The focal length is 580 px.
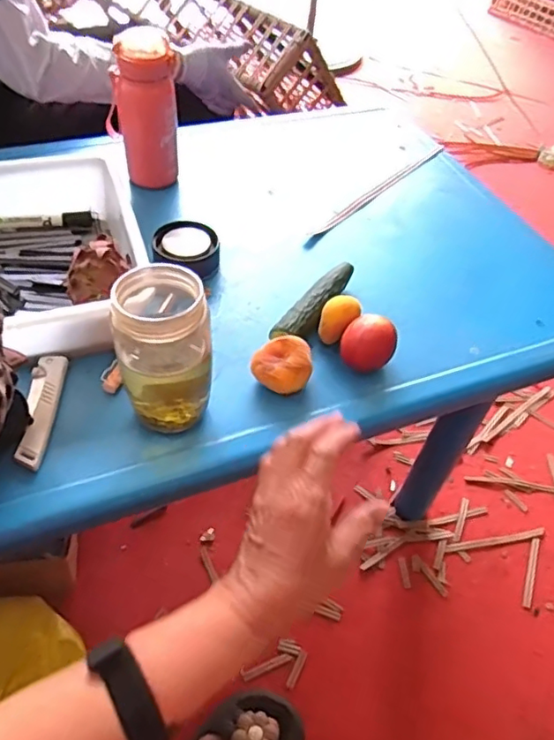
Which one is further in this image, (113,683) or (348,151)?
(348,151)

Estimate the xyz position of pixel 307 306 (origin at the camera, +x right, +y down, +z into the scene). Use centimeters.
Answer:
(3.1, -6.5, 59.5)

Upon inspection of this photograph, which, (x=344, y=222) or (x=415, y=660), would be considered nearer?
(x=344, y=222)

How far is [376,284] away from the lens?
686 mm

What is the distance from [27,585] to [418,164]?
0.84 meters

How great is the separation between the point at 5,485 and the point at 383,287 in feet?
1.48

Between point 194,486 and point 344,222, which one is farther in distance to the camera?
point 344,222

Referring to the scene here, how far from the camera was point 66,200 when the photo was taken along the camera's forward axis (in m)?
0.69

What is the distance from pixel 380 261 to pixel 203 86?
0.51 meters

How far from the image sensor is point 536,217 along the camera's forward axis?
1687 millimetres

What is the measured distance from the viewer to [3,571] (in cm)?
83.0

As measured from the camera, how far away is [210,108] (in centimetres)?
102.2

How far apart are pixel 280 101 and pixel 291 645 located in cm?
90.7

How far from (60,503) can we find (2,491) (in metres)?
0.05

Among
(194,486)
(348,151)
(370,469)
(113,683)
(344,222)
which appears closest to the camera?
(113,683)

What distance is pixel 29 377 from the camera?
0.53 metres

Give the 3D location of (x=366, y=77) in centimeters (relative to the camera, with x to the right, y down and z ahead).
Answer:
(34.2, -111.7, 220.9)

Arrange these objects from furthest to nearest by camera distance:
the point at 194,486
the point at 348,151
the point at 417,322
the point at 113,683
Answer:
1. the point at 348,151
2. the point at 417,322
3. the point at 194,486
4. the point at 113,683

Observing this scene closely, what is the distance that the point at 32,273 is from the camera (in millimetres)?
630

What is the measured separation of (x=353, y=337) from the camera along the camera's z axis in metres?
0.56

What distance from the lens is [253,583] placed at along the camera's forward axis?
38.9cm

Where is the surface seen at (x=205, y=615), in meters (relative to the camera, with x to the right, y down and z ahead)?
(-0.047, 0.160, 0.377)

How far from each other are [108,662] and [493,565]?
0.82 m
